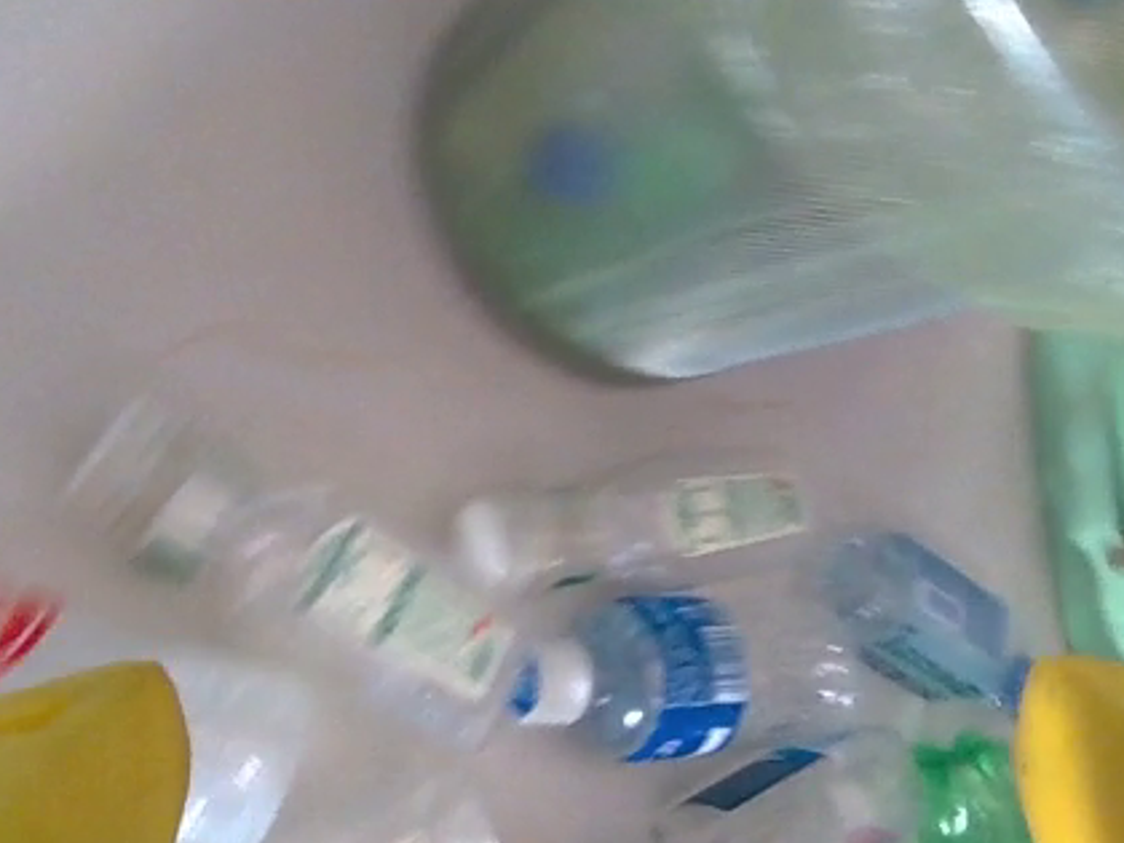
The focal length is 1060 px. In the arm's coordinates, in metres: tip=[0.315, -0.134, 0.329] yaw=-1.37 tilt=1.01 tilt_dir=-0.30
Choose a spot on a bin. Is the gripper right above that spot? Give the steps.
Bin: at (929, 33)
Where the gripper would land: (3, 746)
Error right in the image ≈ 0.130 m
Error up in the image ≈ 0.156 m
Image right, in the arm's axes = (cos(yaw), sin(yaw)) = (cos(-1.37), sin(-1.37)) = (0.199, -0.980)
Image up, in the arm's axes = (-sin(yaw), cos(yaw)) = (0.980, 0.199)
Move = error right × image right + error up × image up = 0.130 × (0.199, -0.980) + 0.156 × (0.980, 0.199) = (0.179, -0.096) m
New position = tip + move = (0.315, -0.134) + (0.179, -0.096) = (0.494, -0.230) m
Distance to move = √(0.179² + (-0.096)²) = 0.203 m
Lined up (within 0.02 m)? 0.203 ≥ 0.02, so no
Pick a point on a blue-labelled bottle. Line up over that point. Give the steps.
Blue-labelled bottle: at (646, 678)
Where the gripper would land: (3, 746)
Error right in the image ≈ 0.209 m
Error up in the image ≈ 0.024 m
Image right, in the arm's axes = (cos(yaw), sin(yaw)) = (cos(-1.37), sin(-1.37)) = (0.199, -0.980)
Image up, in the arm's axes = (-sin(yaw), cos(yaw)) = (0.980, 0.199)
Move = error right × image right + error up × image up = 0.209 × (0.199, -0.980) + 0.024 × (0.980, 0.199) = (0.065, -0.200) m
New position = tip + move = (0.315, -0.134) + (0.065, -0.200) = (0.380, -0.334) m
Distance to move = √(0.065² + (-0.200)²) = 0.210 m
Already lined up (within 0.02 m)? 0.210 ≥ 0.02, so no
